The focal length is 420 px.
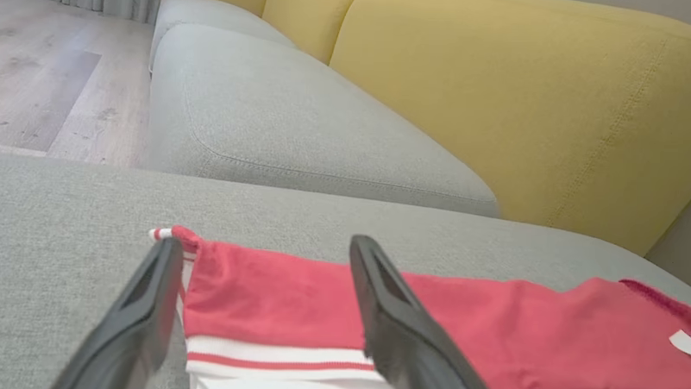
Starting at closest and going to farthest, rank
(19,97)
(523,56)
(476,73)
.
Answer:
(523,56)
(476,73)
(19,97)

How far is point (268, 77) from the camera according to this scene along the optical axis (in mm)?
854

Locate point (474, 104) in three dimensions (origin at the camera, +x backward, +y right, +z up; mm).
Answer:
(-941, 260, 184)

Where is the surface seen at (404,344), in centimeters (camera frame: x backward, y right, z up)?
(-7.9, 1.1, -2.8)

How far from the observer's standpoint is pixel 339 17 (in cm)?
163.3

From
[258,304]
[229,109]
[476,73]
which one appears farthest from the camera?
[476,73]

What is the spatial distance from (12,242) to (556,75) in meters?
0.83

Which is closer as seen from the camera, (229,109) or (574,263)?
(574,263)

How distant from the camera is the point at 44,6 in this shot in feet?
8.19

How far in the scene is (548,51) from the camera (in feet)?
2.69

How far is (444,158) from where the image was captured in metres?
0.80

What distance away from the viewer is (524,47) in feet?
2.85

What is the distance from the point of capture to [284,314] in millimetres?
195

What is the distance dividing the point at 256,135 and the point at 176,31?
87.7 cm

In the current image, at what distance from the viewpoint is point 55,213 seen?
9.15 inches

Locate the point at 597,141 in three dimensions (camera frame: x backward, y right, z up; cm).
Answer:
(-73.1, 38.4, 8.0)

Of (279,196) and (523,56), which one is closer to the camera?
(279,196)

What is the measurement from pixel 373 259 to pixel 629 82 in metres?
0.76

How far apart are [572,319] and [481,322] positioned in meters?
0.07

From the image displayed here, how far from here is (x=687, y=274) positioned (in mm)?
839

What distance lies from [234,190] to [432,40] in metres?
0.89

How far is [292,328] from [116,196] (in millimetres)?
177

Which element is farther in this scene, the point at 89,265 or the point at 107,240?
the point at 107,240
